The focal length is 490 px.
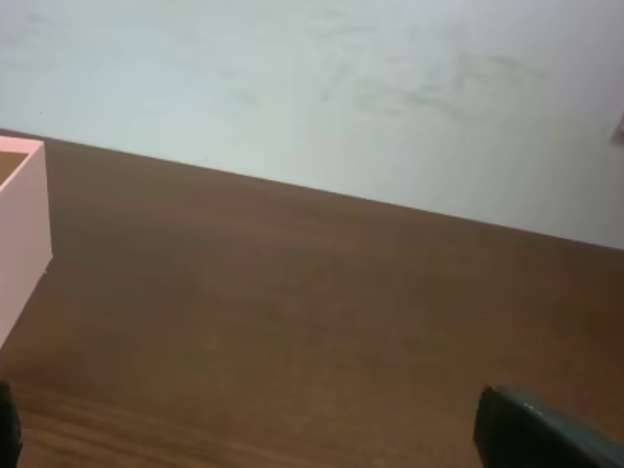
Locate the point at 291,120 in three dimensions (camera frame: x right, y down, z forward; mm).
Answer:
(-26, -138, 595)

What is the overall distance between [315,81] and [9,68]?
38.2 centimetres

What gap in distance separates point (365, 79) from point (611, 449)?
53.9 centimetres

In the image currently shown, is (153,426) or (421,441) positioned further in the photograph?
(421,441)

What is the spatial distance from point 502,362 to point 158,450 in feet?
0.90

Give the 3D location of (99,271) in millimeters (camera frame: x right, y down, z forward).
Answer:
(-177, 32, 391)

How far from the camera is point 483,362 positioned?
402 mm

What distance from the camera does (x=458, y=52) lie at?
1.823ft

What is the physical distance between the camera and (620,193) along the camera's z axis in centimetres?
63.0

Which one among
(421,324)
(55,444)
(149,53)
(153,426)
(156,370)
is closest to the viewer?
(55,444)

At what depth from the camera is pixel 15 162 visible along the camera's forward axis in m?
0.34

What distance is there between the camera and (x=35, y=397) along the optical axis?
10.88 inches

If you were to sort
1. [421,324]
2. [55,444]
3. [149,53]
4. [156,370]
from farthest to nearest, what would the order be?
[149,53] → [421,324] → [156,370] → [55,444]

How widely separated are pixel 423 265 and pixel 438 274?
0.058 ft

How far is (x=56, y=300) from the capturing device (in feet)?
1.15

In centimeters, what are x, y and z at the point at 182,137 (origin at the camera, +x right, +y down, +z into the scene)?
(-16.5, -12.3, 60.7)

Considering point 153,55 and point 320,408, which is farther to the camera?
point 153,55

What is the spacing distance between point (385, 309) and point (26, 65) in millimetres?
515

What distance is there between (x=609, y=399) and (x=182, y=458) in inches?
12.68

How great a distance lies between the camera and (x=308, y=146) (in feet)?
2.00

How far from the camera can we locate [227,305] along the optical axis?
391mm

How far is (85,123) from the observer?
60.0cm

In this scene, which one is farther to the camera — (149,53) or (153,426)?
(149,53)
